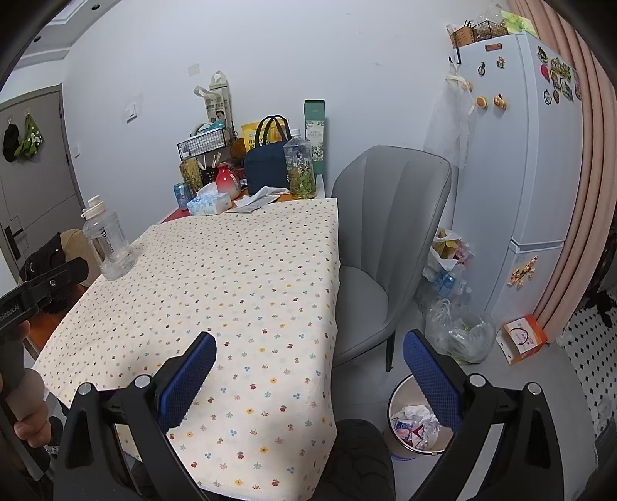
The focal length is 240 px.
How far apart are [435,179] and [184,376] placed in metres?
0.628

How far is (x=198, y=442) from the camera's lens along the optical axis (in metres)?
0.183

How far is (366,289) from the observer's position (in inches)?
31.55

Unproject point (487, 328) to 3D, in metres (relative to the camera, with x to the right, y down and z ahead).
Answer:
(0.728, 0.262, 0.735)

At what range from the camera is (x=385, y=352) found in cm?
104.4

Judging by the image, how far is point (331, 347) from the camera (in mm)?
322

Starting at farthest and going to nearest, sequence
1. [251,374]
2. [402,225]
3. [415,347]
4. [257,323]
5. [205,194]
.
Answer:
[205,194], [402,225], [257,323], [251,374], [415,347]

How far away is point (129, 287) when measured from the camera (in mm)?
448

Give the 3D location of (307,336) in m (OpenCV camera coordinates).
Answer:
(-0.001, 0.095, 0.303)

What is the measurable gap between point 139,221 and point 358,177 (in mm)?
1405

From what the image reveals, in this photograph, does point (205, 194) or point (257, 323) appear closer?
point (257, 323)

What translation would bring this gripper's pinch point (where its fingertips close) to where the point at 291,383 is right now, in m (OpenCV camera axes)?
(-0.020, 0.100, 0.118)

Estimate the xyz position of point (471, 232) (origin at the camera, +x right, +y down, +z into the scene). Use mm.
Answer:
(821, -160, 983)

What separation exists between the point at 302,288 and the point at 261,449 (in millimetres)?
257

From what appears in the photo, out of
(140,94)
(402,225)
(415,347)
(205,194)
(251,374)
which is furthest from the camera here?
(140,94)

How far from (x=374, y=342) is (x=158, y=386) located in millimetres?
659

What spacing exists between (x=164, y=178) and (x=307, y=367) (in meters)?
1.361

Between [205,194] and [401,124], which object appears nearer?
[205,194]

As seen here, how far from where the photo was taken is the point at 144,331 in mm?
328

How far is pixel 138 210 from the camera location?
1246 mm

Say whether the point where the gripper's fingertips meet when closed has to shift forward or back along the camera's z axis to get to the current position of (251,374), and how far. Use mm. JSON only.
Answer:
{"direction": "forward", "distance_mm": 132}

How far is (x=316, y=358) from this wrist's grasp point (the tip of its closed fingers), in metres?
0.169

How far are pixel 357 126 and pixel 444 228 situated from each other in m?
0.740

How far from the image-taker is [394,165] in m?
0.691

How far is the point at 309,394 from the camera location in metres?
0.236

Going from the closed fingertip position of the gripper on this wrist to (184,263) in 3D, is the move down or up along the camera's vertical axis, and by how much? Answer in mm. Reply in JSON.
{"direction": "up", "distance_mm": 39}

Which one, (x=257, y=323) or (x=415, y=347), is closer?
(x=415, y=347)
